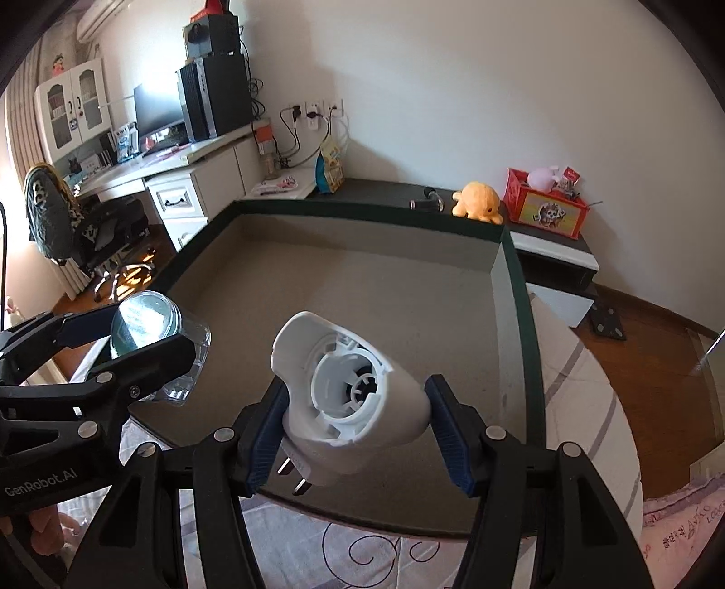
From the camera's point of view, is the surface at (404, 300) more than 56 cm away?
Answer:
No.
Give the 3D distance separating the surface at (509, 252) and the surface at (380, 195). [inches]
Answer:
38.2 in.
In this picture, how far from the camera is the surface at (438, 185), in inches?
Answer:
44.4 in.
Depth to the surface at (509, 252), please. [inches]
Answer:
8.0 in.
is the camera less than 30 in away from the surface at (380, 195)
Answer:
No.
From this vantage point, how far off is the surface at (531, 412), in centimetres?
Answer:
11.7 cm.
